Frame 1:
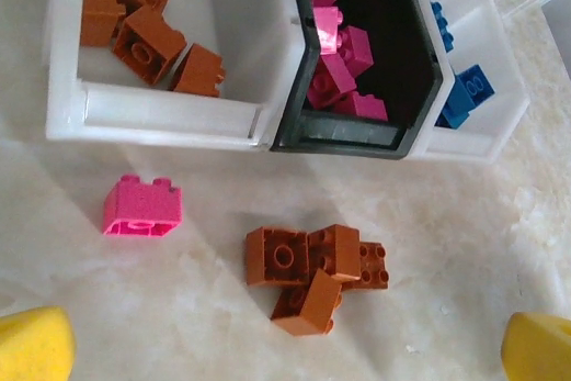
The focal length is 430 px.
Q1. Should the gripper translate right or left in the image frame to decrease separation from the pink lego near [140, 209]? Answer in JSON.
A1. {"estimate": "left"}

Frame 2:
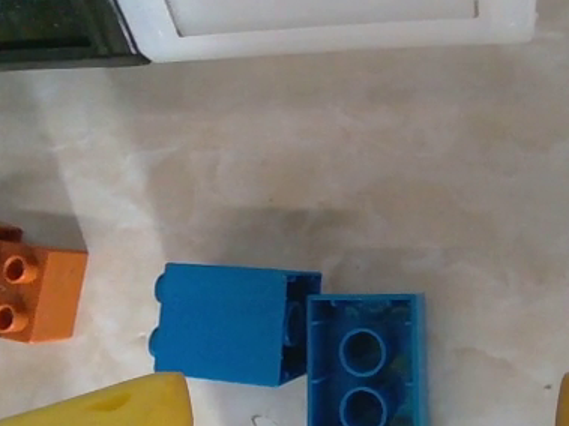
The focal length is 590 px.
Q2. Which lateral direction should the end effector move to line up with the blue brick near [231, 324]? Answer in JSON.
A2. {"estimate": "left"}

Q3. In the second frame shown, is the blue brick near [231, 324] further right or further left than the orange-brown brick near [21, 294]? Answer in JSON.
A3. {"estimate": "right"}

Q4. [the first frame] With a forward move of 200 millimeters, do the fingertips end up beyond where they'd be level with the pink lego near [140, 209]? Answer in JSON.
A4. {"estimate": true}

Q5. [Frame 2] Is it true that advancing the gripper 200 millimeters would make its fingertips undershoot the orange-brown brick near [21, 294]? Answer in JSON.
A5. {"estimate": false}

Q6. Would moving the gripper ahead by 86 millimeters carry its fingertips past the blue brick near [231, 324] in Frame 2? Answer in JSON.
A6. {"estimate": true}

